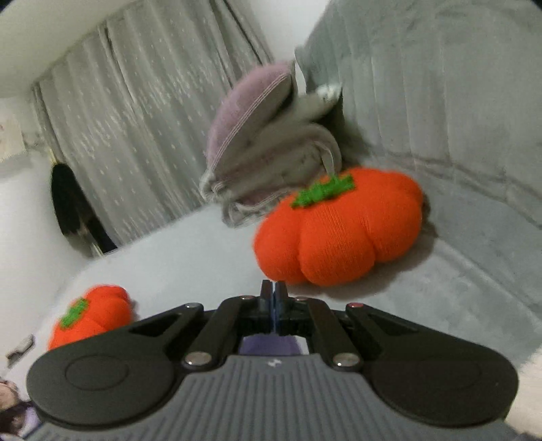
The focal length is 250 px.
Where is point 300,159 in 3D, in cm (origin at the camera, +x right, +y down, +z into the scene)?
(10.0, -22.9, 86.1)

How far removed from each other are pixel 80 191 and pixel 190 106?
1468 millimetres

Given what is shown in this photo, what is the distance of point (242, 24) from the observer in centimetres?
181.7

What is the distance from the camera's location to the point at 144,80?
6.215 feet

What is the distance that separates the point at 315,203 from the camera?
18.97 inches

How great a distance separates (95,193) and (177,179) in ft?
3.345

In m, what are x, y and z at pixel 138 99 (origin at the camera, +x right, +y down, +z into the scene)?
(-1.287, -1.199, 1.957)

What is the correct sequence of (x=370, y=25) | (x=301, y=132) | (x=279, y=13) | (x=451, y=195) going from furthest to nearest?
(x=279, y=13) > (x=301, y=132) > (x=370, y=25) > (x=451, y=195)

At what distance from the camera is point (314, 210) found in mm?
462

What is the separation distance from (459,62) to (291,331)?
456 millimetres

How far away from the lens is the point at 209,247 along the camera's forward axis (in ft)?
2.895

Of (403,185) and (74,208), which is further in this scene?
(74,208)

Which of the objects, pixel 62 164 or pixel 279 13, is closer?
pixel 279 13

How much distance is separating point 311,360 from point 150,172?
2580mm

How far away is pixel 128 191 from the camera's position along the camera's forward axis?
2.292m

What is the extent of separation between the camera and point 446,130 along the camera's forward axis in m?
0.358

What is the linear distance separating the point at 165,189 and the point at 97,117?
1125mm

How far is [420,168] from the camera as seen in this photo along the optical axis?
0.495 m

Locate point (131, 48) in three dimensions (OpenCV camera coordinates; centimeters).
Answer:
(-140.3, -175.3, 173.8)

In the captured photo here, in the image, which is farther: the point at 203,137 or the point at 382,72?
the point at 203,137

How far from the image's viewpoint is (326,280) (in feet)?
1.374

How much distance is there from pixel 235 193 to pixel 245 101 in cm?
33.9

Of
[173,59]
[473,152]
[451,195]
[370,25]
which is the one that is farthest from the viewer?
[173,59]
